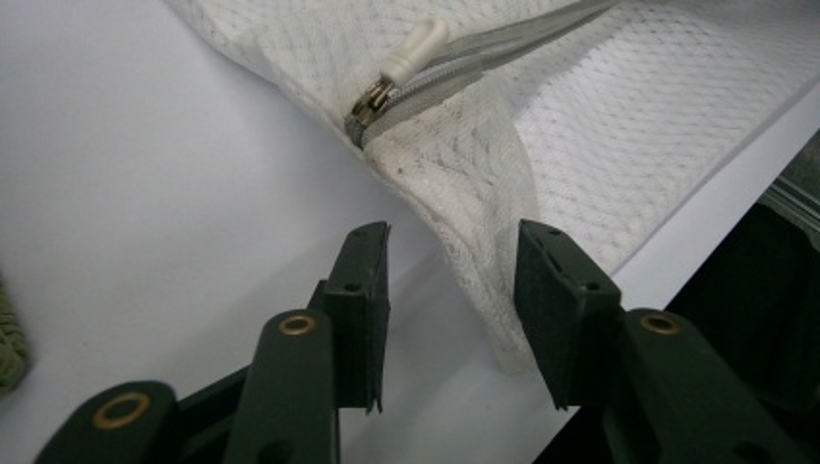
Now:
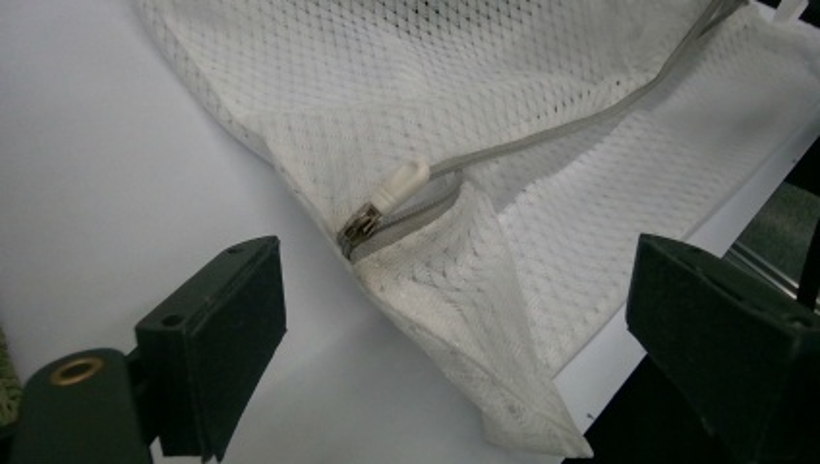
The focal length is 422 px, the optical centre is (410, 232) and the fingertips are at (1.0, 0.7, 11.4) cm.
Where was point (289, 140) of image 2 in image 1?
[284, 42]
